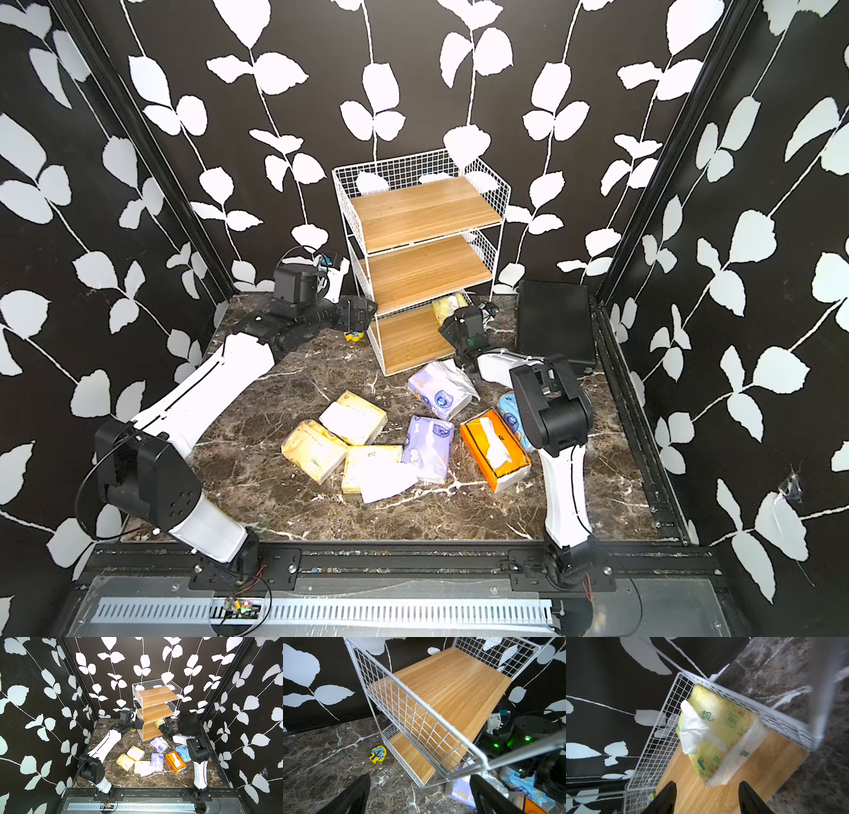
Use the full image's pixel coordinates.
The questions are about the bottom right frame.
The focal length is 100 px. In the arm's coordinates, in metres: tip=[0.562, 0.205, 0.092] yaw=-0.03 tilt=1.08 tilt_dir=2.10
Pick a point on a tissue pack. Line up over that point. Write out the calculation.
Tissue pack: at (726, 723)
Where the gripper would land: (742, 780)
Error right in the picture ~ 0.020 m (as if seen from straight overhead; perspective puts the point's pixel left of the landing spot)
Error up in the picture ~ 0.058 m
Picture right, in the arm's axes = (cos(yaw), sin(yaw)) = (cos(-0.03), sin(-0.03)) = (1.000, -0.030)
Picture up, in the arm's axes = (-sin(yaw), cos(yaw)) = (0.030, 1.000)
Move = error right * picture right + error up * picture up = 0.020 * (1.000, -0.030) + 0.058 * (0.030, 1.000) = (0.022, 0.057) m
Goal = tip + move = (0.562, 0.205) + (0.022, 0.057) = (0.584, 0.262) m
Length of the move = sqrt(0.022**2 + 0.057**2) = 0.061 m
Lined up before moving (within 0.02 m)? 0.061 >= 0.02, so no
